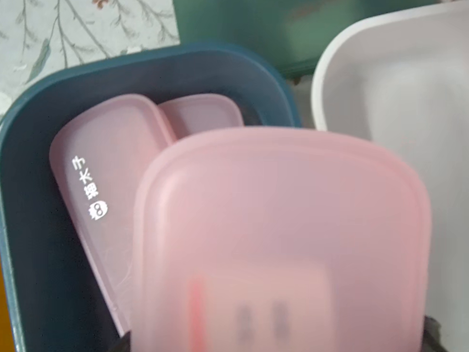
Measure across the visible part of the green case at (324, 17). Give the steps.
Real span ≈ 20.1 cm
Edge pixels: (181, 40), (438, 0)
Span in the image = √((438 - 181)² + (40 - 0)²) = 260 px
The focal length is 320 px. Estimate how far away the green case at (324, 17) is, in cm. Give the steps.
Depth = focal length · real span / span in the image = 320 · 20.1 / 260 = 24.7 cm
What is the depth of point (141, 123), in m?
0.18
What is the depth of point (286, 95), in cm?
18.5
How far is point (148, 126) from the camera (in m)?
0.18
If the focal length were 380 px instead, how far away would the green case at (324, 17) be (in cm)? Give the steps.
Depth = focal length · real span / span in the image = 380 · 20.1 / 260 = 29.4 cm
